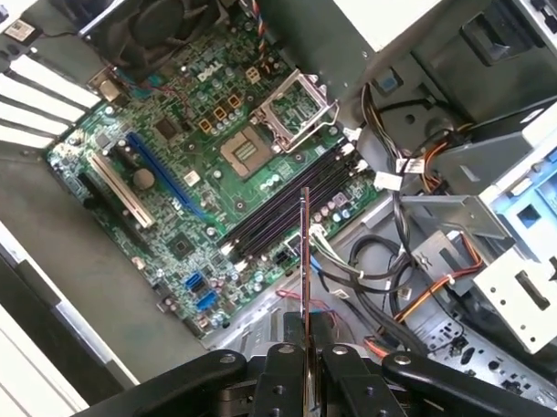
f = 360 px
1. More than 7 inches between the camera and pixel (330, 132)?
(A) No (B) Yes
B
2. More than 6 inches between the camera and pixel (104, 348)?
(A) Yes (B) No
A
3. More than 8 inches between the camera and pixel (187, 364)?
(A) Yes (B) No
B
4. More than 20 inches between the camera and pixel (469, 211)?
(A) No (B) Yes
A
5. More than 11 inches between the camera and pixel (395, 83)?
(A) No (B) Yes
B
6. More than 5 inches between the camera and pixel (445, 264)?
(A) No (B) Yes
B
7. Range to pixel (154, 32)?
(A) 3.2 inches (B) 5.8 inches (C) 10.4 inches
C
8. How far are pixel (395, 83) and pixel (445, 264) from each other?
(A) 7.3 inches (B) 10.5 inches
A
